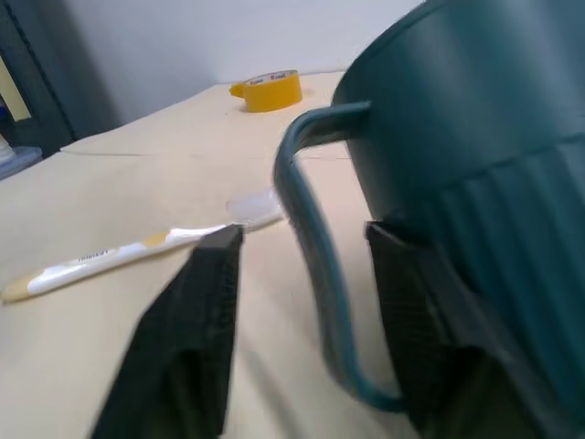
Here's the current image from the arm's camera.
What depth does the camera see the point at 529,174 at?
0.071 metres
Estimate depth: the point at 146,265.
0.231 metres
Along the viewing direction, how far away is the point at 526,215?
0.070 metres
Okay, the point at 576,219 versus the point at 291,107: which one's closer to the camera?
the point at 576,219
